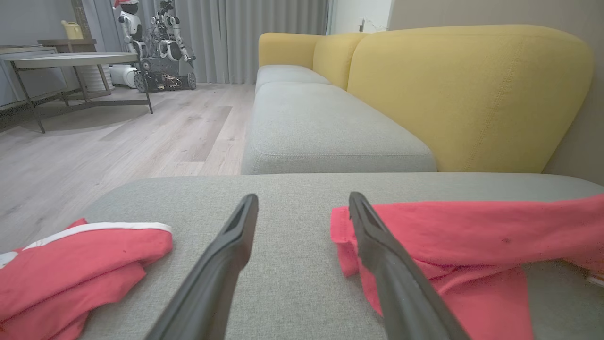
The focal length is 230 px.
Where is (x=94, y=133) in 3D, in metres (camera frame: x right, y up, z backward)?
(-1.408, 0.317, -1.506)

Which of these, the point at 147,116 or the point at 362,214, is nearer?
the point at 362,214

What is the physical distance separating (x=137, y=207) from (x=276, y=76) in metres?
1.62

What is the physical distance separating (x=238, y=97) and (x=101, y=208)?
2.60m

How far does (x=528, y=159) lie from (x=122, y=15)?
390.3 cm

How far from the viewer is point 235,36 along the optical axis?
3195 millimetres

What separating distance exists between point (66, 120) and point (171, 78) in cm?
136.2

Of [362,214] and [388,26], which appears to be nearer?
[362,214]

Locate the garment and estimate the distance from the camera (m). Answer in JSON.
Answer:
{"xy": [462, 235], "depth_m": 0.214}

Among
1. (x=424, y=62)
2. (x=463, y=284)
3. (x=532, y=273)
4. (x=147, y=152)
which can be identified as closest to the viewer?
(x=463, y=284)

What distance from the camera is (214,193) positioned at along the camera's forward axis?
1.187 feet

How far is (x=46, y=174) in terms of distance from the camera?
1.04 metres

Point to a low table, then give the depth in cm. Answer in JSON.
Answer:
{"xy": [71, 59], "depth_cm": 141.3}

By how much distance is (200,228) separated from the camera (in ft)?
0.94

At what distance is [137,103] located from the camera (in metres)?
1.93

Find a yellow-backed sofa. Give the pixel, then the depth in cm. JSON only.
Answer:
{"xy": [472, 89], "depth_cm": 59.9}

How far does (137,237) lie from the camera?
23.0 centimetres

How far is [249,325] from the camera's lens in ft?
0.63

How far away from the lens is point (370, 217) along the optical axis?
0.09 m

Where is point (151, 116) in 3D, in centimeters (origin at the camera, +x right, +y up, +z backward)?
(-124.1, 52.1, -186.4)
